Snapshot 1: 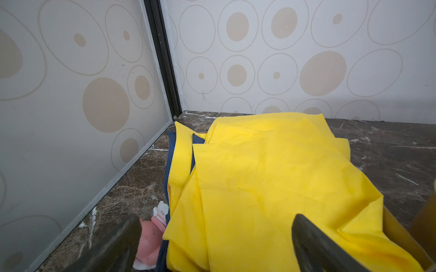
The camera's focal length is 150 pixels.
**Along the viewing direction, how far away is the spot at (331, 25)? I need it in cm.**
34.8 cm, roughly.

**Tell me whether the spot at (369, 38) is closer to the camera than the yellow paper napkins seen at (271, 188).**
No.

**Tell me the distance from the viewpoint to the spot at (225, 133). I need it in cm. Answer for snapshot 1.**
Roughly 26.3 cm.

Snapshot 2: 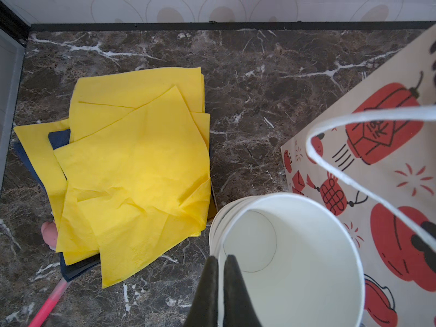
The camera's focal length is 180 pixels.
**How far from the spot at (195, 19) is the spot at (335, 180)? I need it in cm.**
I'd say 41.1 cm.

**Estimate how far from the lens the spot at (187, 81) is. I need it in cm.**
Somewhere near 27.9 cm.

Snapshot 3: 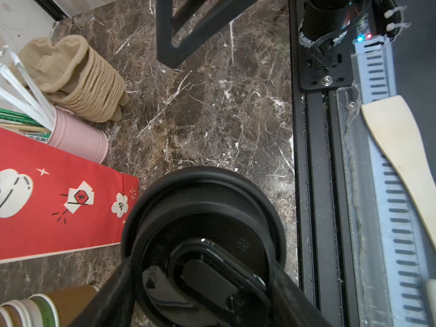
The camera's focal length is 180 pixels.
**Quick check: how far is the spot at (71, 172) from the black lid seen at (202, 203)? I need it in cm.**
Around 21.9 cm, point to point.

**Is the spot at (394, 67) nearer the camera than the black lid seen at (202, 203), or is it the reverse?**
The black lid seen at (202, 203), I think.

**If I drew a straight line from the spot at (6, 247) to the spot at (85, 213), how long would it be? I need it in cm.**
Just about 7.8 cm.

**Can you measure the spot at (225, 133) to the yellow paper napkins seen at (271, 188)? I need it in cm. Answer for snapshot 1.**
Approximately 11.3 cm.

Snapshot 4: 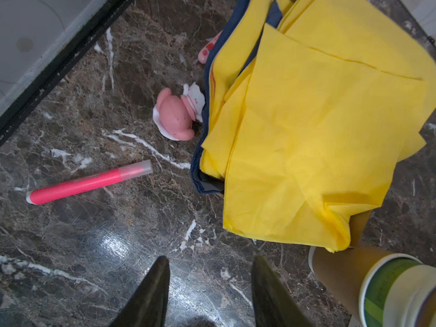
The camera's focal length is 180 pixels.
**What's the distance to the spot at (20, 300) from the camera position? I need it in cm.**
About 19.7 cm from the camera.

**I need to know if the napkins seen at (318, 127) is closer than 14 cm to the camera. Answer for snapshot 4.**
No.

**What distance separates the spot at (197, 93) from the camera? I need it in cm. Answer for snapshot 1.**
I'd say 51.3 cm.

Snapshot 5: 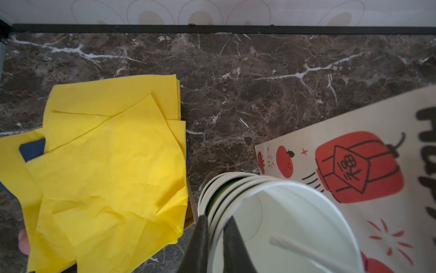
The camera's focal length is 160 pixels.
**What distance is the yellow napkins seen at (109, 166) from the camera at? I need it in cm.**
Somewhere near 23.0 cm.

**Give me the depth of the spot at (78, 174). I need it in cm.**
Depth: 22.6 cm.

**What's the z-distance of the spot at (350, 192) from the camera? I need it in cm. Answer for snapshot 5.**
I'd estimate 11.8 cm.

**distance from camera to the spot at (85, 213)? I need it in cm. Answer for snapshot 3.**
It's 21.9 cm away.

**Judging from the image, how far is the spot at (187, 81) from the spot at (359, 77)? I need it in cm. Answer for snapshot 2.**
Approximately 34.2 cm.

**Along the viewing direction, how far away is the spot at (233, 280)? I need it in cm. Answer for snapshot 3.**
It's 8.0 cm away.

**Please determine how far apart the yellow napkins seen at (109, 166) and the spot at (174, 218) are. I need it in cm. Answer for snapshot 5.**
~12.1 cm

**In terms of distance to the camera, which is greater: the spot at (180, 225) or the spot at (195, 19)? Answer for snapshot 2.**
The spot at (195, 19) is farther.

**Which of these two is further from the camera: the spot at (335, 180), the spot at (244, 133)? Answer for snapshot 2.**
The spot at (244, 133).

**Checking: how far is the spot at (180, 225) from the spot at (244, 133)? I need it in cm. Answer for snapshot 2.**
18.8 cm or so.

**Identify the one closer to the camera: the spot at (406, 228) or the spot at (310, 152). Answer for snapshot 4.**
Looks like the spot at (310, 152).

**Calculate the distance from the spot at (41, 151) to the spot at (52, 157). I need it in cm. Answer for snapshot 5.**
My estimate is 2.1 cm.

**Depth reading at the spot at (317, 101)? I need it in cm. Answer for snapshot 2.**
It's roughly 35.3 cm from the lens.

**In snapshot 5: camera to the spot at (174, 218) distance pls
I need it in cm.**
Around 22.5 cm.

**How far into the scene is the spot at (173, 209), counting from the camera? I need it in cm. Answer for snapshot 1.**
Around 15.5 cm.

